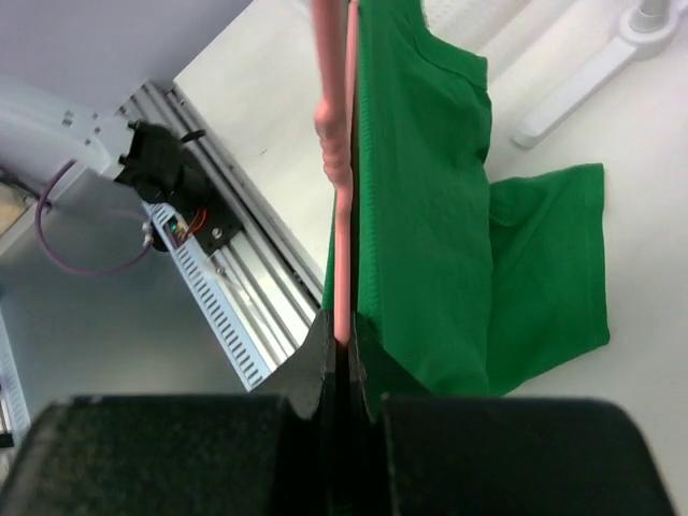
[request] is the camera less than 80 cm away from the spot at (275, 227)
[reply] Yes
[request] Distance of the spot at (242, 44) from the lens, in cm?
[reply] Approximately 71.7 cm
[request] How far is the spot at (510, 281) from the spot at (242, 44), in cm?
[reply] Approximately 59.5 cm
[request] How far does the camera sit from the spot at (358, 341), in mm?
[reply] Approximately 108 mm
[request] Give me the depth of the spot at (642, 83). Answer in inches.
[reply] Approximately 18.2 in
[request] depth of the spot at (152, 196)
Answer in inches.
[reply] Approximately 21.7 in
